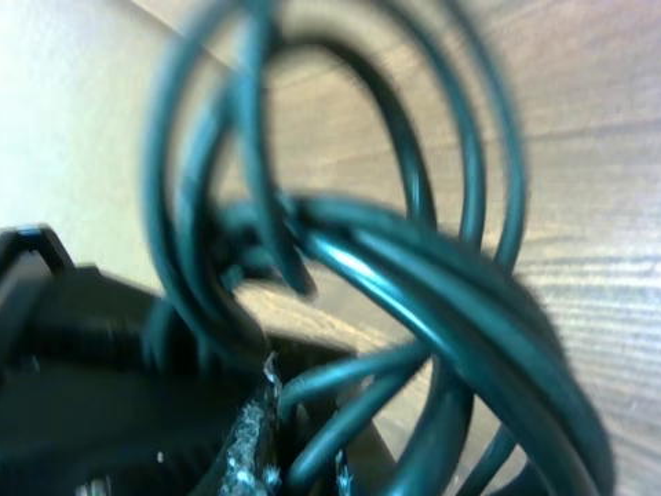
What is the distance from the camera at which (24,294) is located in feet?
0.354

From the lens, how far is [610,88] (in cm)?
35.6

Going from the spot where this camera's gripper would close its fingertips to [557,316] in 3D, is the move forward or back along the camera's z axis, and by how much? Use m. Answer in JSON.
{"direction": "forward", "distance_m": 0.233}

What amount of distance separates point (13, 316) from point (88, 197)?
801 mm

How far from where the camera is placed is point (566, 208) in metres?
0.351

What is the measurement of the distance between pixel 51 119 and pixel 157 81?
0.202 m

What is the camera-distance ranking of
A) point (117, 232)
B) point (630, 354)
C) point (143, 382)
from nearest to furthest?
point (143, 382) → point (630, 354) → point (117, 232)

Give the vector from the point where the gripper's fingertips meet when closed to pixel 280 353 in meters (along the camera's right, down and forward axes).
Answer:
(-0.011, -0.008, 0.015)

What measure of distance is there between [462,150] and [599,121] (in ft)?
0.423

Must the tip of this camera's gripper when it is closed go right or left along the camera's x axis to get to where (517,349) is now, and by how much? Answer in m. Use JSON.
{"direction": "right", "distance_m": 0.032}

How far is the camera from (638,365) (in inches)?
11.06

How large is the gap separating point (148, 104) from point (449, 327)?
0.910 m

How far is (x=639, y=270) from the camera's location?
0.299 meters

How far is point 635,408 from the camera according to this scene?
0.901 feet

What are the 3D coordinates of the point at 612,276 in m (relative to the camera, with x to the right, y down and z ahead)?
(0.194, 0.019, 0.310)

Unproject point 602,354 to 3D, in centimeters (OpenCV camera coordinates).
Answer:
(18.0, 7.1, 29.8)

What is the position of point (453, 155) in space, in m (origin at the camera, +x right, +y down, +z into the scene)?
(0.127, -0.096, 0.464)

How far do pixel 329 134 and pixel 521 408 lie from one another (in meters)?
0.636

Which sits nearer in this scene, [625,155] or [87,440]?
[87,440]

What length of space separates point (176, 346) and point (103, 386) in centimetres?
1.7

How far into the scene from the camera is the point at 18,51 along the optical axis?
0.723m

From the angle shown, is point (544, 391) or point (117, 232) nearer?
point (544, 391)

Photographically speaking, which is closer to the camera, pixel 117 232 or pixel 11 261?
pixel 11 261

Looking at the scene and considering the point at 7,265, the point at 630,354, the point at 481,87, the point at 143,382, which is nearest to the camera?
the point at 143,382

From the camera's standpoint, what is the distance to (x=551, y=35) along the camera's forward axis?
41.8 centimetres

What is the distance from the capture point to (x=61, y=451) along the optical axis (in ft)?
0.266

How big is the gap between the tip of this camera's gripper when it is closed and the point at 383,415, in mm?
348
